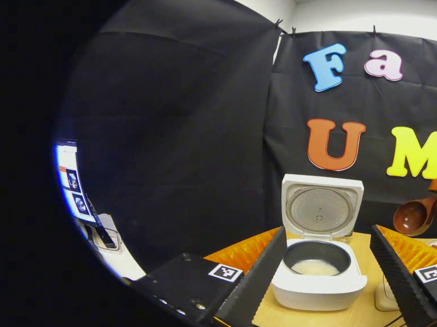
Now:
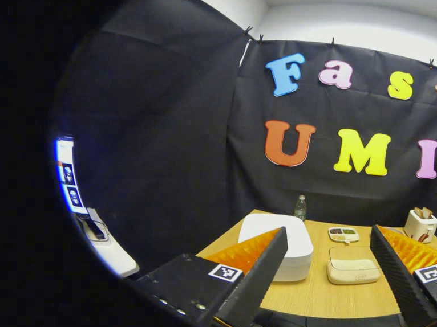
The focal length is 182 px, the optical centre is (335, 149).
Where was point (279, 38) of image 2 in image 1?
[314, 29]
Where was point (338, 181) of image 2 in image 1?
[392, 187]
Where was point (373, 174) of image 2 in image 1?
[431, 178]
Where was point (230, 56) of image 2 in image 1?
[261, 50]
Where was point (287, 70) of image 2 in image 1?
[328, 62]
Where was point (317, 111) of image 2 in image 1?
[366, 107]
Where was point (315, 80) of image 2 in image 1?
[360, 72]
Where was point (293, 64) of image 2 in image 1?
[334, 55]
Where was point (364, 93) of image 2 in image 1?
[418, 85]
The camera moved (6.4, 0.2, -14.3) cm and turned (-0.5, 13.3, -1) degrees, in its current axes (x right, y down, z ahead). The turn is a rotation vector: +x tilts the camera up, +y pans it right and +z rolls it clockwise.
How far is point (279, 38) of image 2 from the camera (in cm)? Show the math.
Match in image 1: (314, 29)
Lens distortion: too large to triangulate
Estimated depth ≈ 106.3 cm
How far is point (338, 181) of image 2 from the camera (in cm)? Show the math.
Match in image 1: (392, 187)
Lens distortion: too large to triangulate
Estimated depth ≈ 106.7 cm
